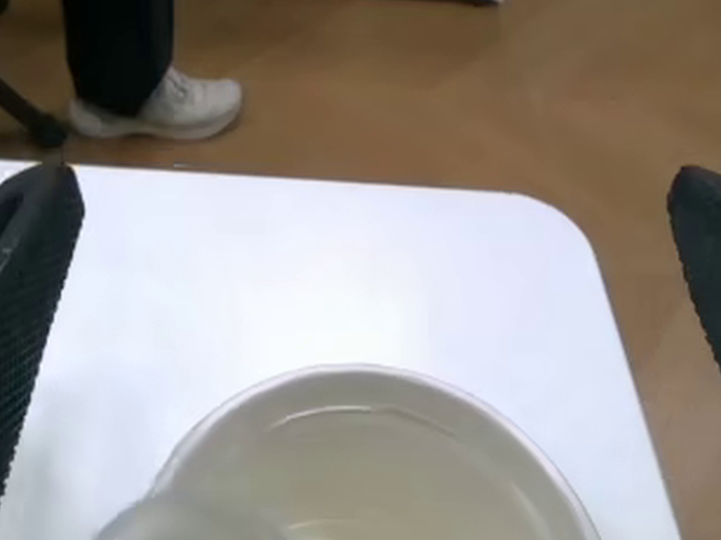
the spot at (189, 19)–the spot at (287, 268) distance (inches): 51
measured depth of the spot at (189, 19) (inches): 56
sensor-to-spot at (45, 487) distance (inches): 8
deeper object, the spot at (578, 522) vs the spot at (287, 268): spot at (287, 268)
